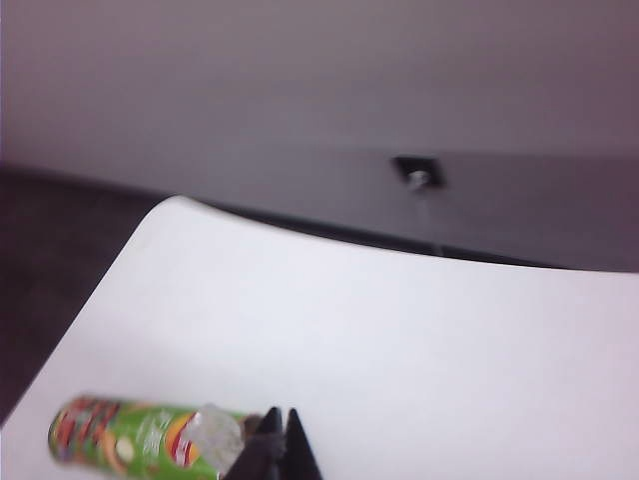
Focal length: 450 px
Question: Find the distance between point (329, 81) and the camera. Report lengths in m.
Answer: 0.79 meters, roughly.

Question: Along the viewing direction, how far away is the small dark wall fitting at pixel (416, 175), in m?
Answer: It's 0.95 meters away.

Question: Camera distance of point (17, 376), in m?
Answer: I'd estimate 1.74 meters.

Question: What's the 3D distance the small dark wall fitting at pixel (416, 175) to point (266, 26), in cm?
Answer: Close to 42 centimeters.

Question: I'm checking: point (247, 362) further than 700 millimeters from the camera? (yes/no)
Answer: No.

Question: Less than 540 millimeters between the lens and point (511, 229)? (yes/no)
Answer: No.

